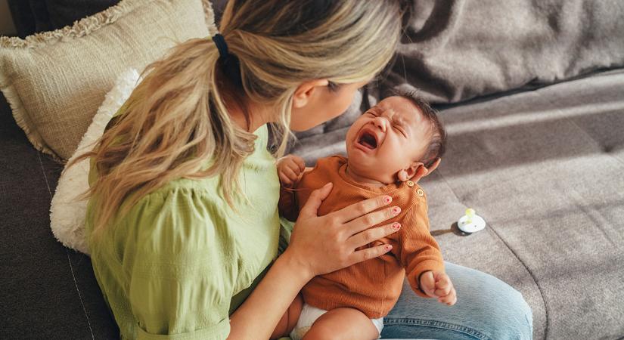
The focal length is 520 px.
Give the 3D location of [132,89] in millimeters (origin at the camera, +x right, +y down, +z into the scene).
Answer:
(-397, -178, 1149)

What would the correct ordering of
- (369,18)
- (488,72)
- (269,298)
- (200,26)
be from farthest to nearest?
1. (488,72)
2. (200,26)
3. (269,298)
4. (369,18)

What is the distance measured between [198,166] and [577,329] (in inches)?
41.5

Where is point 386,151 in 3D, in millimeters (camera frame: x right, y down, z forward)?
(166, -41, 1161)

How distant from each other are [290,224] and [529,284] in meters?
0.64

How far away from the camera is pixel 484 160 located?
5.62ft

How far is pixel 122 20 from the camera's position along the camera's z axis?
124 cm

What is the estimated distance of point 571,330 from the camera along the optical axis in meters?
1.30

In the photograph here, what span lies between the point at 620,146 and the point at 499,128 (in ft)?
1.31

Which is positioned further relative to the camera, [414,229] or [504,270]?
[504,270]

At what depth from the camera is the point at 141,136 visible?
0.86 m

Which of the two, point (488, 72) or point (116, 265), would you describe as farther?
point (488, 72)

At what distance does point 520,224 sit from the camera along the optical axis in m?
1.50

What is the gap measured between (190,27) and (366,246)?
0.70 m

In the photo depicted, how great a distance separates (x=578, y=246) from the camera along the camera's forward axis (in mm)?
1429

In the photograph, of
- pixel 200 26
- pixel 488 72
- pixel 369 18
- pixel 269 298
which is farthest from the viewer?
pixel 488 72

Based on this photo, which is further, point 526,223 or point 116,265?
point 526,223

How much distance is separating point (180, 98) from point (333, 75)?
0.81 ft

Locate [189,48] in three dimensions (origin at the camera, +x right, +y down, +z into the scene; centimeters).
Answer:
(-21, -20, 88)

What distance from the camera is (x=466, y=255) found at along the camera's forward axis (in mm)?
1408

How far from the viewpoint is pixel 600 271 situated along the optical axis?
1368mm

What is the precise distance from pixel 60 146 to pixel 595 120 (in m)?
1.75

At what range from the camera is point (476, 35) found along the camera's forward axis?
1.86 m
